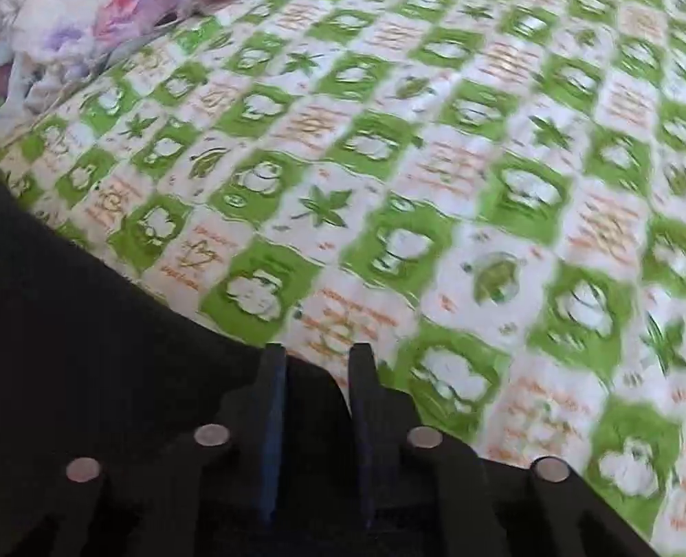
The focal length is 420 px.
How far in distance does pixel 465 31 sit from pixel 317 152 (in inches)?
5.49

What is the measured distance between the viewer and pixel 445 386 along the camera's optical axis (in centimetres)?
14.1

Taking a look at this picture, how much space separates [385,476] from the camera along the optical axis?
0.239 ft

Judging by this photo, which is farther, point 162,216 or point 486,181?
point 162,216

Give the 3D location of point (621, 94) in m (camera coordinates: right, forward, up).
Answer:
(0.167, 0.193, 0.104)

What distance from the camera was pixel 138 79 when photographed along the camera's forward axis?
0.259 meters

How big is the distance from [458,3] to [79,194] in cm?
29.2

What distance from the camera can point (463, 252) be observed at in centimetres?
16.8

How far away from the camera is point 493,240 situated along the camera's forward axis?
0.169 m

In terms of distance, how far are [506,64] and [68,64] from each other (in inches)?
13.46

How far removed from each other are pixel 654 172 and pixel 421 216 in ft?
0.428

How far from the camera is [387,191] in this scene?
0.620ft

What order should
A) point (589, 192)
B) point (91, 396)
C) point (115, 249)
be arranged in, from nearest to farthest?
1. point (91, 396)
2. point (589, 192)
3. point (115, 249)

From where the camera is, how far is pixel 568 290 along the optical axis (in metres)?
0.152

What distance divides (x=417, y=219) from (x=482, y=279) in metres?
0.039

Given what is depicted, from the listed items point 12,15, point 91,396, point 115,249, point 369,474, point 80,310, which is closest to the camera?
point 369,474

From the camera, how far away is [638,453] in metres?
0.114

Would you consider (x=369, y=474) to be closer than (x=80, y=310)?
Yes

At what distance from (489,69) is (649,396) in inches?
7.65

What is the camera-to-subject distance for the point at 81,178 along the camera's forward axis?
22.8cm

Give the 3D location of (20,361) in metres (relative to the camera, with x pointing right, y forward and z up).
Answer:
(-0.119, 0.122, -0.034)

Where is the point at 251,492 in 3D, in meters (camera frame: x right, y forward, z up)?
(-0.015, 0.067, -0.038)

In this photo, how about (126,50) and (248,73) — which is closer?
(248,73)
